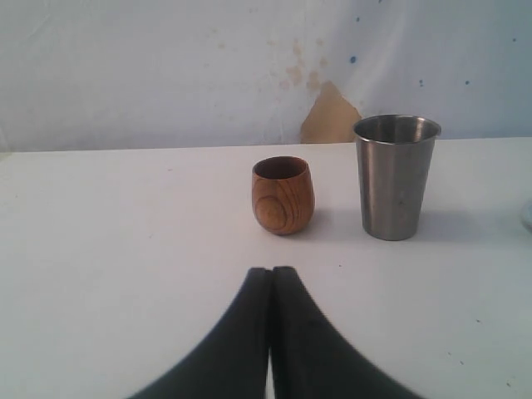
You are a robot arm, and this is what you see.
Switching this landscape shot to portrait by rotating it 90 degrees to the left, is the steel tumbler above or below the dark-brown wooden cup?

Above.

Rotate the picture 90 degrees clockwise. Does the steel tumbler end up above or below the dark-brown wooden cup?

Below.

